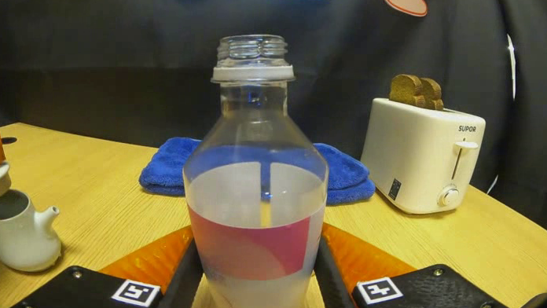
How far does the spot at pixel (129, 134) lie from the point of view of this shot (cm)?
44.6cm

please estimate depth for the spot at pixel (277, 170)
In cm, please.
8.9cm

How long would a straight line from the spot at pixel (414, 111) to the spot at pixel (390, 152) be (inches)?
3.2in

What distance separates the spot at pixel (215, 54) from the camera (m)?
0.391m

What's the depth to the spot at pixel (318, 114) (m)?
0.457m

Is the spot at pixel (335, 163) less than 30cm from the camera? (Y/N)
N

